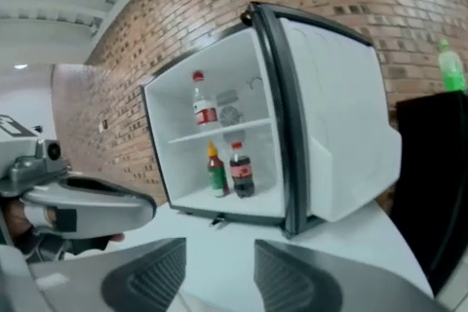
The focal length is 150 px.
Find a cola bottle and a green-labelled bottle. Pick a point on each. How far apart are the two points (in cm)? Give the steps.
Cola bottle: at (241, 171), depth ≈ 39.6 cm
Green-labelled bottle: at (217, 173), depth ≈ 44.5 cm
Gap across the image ≈ 6.4 cm
Depth gap = 44.5 − 39.6 = 4.9 cm
Distance = √(gap across the image² + depth gap²) = √(6.4² + 4.9²) = 8.1 cm
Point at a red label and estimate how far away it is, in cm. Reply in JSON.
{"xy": [206, 117], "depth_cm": 39.2}
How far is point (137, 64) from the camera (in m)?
0.92
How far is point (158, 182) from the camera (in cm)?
117.1
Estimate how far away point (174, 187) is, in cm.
51.3
